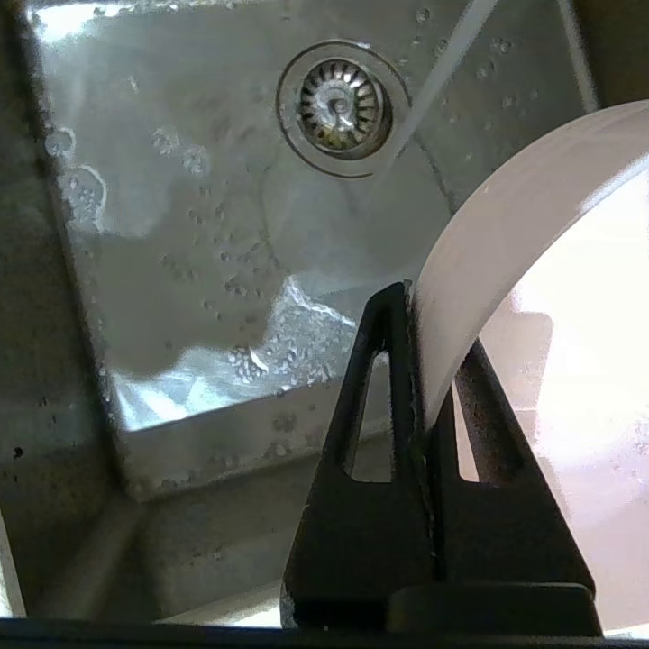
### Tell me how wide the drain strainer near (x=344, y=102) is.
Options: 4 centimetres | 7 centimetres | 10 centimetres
10 centimetres

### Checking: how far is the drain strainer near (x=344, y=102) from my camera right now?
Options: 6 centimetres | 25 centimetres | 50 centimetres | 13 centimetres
50 centimetres

